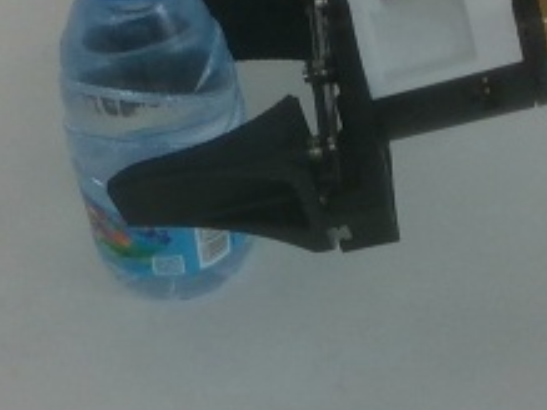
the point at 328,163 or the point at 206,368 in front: point at 328,163
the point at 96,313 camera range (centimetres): 45.3
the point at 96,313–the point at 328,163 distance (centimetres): 15.1
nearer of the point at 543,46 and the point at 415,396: point at 543,46
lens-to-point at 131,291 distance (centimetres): 45.8
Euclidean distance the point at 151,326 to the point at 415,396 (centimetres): 10.7
